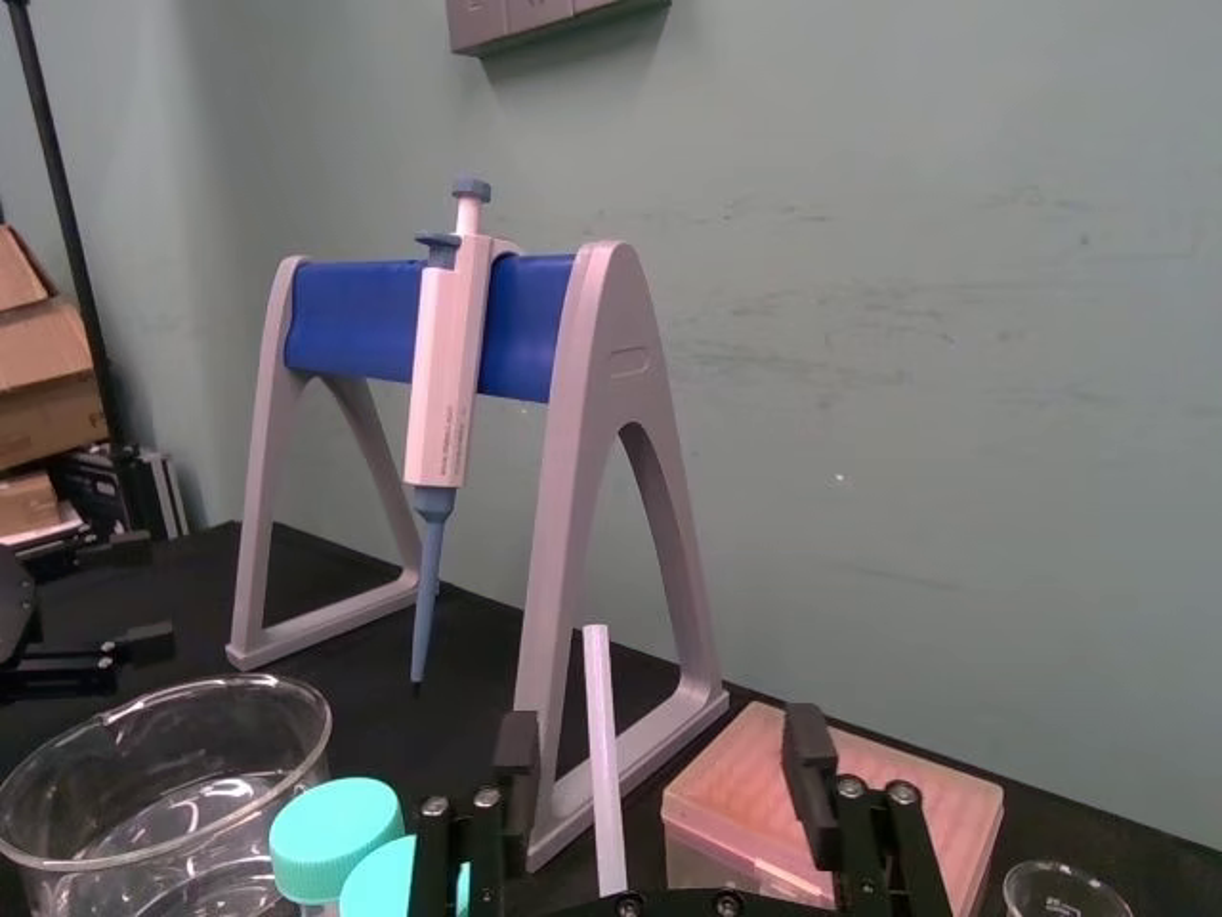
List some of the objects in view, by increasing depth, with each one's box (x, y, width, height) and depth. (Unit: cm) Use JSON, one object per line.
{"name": "white plastic stick", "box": [582, 625, 46, 273], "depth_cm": 19.2}
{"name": "turquoise cap tube", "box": [269, 778, 136, 128], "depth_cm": 19.3}
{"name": "glass beaker", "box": [0, 674, 332, 243], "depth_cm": 27.1}
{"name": "pink plastic box", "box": [663, 703, 339, 214], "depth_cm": 29.4}
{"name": "pipette stand", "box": [227, 243, 500, 626], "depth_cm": 31.9}
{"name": "pipette", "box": [405, 180, 111, 513], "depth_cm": 34.7}
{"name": "cardboard box", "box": [0, 472, 59, 65], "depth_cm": 146.4}
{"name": "cardboard box", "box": [0, 224, 107, 246], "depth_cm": 153.6}

